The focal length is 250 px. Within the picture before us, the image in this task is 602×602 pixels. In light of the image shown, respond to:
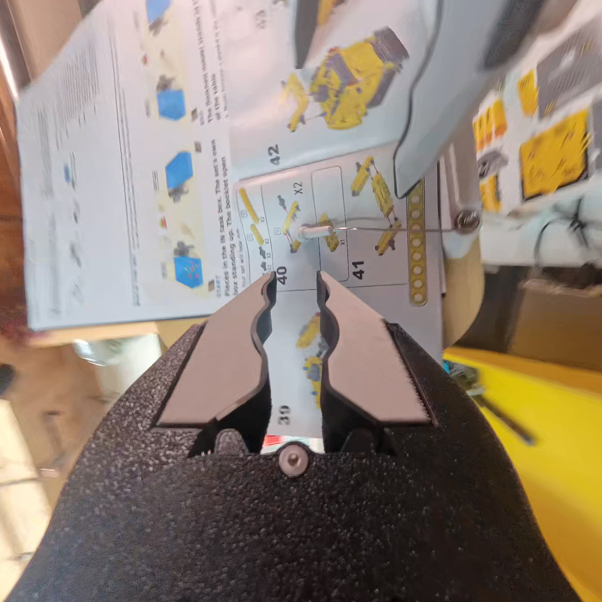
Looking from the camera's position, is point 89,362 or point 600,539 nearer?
point 600,539

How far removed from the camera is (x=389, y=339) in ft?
0.292

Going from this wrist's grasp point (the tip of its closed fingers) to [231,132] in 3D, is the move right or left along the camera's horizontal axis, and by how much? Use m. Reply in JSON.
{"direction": "left", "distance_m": 0.050}

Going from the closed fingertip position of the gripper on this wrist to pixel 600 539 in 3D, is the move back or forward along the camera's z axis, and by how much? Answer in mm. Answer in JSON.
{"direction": "forward", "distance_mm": 59}

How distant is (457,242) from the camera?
13.9 centimetres

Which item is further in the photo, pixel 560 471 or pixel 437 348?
pixel 560 471

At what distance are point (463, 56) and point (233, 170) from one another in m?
0.144

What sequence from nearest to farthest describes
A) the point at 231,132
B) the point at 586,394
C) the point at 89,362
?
1. the point at 586,394
2. the point at 231,132
3. the point at 89,362

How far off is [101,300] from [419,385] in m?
0.274

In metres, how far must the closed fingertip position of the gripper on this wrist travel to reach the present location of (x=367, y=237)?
0.048

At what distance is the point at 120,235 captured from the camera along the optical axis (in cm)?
22.1

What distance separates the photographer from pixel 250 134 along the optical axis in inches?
6.91

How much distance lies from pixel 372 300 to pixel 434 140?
0.085m

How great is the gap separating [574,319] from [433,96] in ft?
0.826

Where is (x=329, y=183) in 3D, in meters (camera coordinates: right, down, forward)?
(0.018, -0.073, 0.156)

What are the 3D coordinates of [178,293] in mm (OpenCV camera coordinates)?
(-100, -6, 205)

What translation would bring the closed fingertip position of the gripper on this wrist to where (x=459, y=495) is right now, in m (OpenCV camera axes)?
(0.031, 0.052, -0.103)

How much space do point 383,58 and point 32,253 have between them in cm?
37.7

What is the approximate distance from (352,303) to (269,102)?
154 millimetres

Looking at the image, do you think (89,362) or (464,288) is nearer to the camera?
(464,288)

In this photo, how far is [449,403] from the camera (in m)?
0.068

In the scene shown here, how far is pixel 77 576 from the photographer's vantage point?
0.038 m

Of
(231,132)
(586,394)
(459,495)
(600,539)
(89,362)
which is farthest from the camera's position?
(89,362)

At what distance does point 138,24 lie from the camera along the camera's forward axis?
199 mm

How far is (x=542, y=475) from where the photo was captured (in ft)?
0.828

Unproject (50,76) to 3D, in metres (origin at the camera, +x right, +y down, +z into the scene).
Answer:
(-0.251, -0.225, 0.252)

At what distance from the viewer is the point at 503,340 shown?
292 mm
